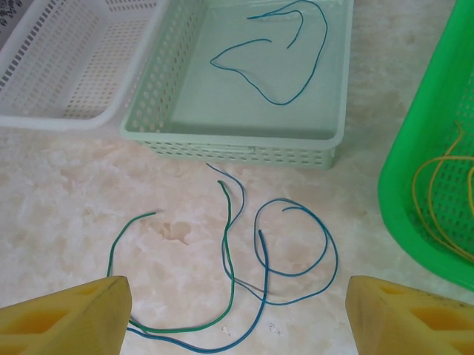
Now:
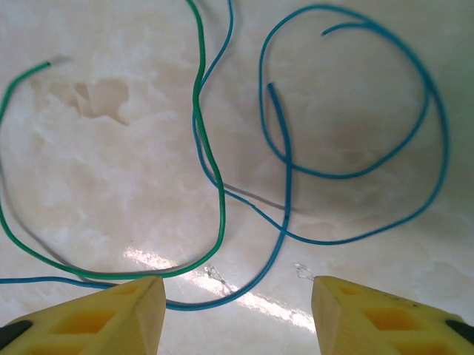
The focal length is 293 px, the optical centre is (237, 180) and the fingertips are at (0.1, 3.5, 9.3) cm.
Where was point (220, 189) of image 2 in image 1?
[232, 279]
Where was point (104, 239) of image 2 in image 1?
[163, 308]
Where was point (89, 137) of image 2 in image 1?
[166, 250]
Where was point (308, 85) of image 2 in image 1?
[276, 232]
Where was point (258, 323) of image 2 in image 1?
out of view
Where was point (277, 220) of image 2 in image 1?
[260, 298]
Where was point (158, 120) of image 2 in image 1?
[203, 243]
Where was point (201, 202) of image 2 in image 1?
[221, 287]
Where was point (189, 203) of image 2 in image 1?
[215, 287]
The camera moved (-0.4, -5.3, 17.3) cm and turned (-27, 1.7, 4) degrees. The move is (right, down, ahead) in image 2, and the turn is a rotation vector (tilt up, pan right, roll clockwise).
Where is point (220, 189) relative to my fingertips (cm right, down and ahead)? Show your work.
Same point in image 1: (232, 279)
Lens distortion: small
With the camera's turn undone = (232, 279) rotated by (27, -1.7, -4) degrees = (225, 138)
Shift in y = 138 - 189 = -51 px
Pixels from centre = 138 - 180 = -42 px
Depth = (focal length * move down - pixels from centre * move ahead) / shift = (293 * (-5.3) - (-42) * 17.3) / (-51) = (-1552.9 - (-726.6)) / (-51) = -826.3 / (-51) = 16.2 cm
Right of the camera = (x - centre x) * depth / focal length = (220 - 237) * 16.2 / 293 = -0.9 cm
Down from the camera = (y - centre y) * depth / focal length = (189 - 180) * 16.2 / 293 = 0.5 cm
Offset = (right, down, depth) - fingertips = (-0.9, 0.5, 16.2) - (0.1, 3.5, 9.3) = (-1.0, -3.0, 6.9) cm
Would the fingertips close on that exact spot? no
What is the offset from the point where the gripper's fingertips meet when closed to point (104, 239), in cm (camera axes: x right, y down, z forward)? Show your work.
Same point in image 1: (163, 308)
Lens distortion: small
With the camera's turn undone = (163, 308) rotated by (27, -1.7, -4) degrees = (164, 168)
Shift in y = 168 - 239 = -71 px
Pixels from centre = 168 - 180 = -12 px
Depth = (focal length * move down - pixels from centre * move ahead) / shift = (293 * (-5.3) - (-12) * 17.3) / (-71) = (-1552.9 - (-207.6)) / (-71) = -1345.3 / (-71) = 18.9 cm
Right of the camera ≈ -8.7 cm
Down from the camera ≈ 3.9 cm
Offset = (right, down, depth) - fingertips = (-8.7, 3.9, 18.9) - (0.1, 3.5, 9.3) = (-8.8, 0.4, 9.6) cm
Would the fingertips close on that exact spot? no
